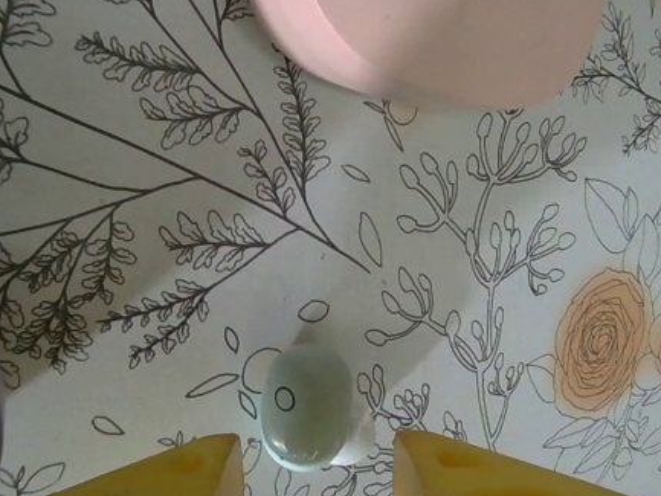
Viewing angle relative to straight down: 33 deg
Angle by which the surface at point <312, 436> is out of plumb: 75 deg
